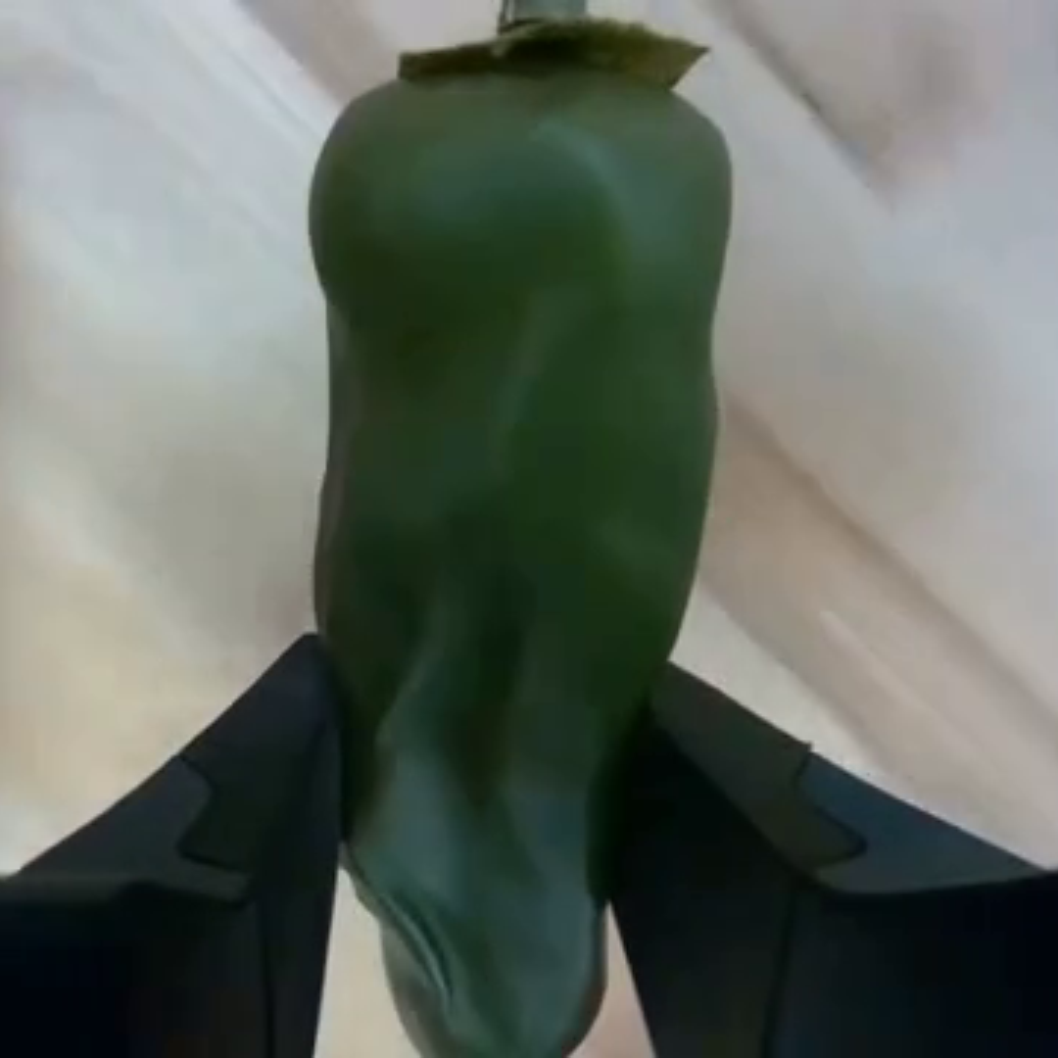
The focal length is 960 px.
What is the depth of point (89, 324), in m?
0.159
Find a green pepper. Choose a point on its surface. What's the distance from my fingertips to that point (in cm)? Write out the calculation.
Where the fingertips would meet: at (487, 686), depth: about 10.9 cm
Green pepper: at (509, 471), depth: about 7.7 cm
Ahead = object depth - fingertip depth = 7.7 - 10.9 = -3.2 cm
Right of the fingertips: about -0.1 cm
Down from the fingertips: about -2.3 cm
Distance = sqrt(ahead^2 + right^2 + down^2) = sqrt((-3.2)^2 + (-0.1)^2 + (-2.3)^2) = 3.9 cm
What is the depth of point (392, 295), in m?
0.077
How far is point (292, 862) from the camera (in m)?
0.070
